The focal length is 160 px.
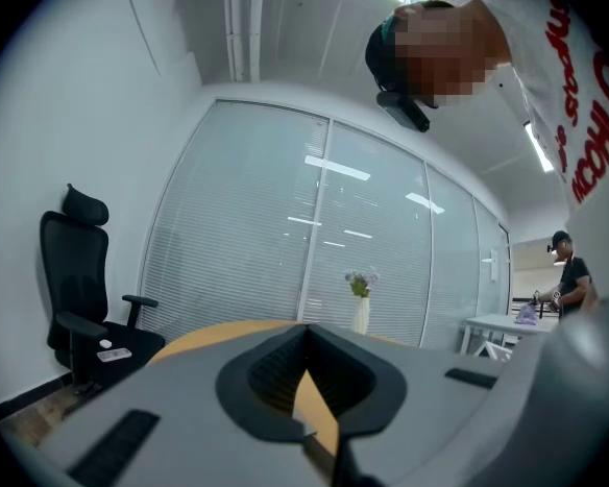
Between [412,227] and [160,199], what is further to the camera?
[412,227]

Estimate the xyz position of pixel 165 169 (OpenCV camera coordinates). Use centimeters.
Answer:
(-97.7, -53.1, 83.9)

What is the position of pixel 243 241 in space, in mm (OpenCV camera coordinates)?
(-362, -14, 901)

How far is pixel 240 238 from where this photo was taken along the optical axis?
0.901 metres

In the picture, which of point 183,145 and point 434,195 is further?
point 434,195

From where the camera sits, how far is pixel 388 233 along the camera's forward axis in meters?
1.090

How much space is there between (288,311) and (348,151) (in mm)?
1251

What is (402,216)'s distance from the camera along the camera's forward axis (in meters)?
1.141

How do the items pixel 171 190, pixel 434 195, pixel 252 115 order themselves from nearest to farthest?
pixel 171 190 → pixel 252 115 → pixel 434 195

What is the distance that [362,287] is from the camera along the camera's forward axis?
0.637 m

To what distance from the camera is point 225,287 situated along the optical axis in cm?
84.0

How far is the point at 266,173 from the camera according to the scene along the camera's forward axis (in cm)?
99.2

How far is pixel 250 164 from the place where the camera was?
982 millimetres

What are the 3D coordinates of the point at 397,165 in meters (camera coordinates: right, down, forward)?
(0.840, -0.712, 1.228)

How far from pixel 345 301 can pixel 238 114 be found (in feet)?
5.393

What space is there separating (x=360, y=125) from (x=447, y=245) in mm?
1393

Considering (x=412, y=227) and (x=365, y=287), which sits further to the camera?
(x=412, y=227)

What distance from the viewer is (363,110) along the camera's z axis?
1274mm

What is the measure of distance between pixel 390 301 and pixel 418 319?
0.368m

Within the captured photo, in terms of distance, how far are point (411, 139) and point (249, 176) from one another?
170.7 centimetres

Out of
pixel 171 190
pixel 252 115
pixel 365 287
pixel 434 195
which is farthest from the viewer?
pixel 434 195

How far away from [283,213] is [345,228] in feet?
1.383

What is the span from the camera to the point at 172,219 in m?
0.833
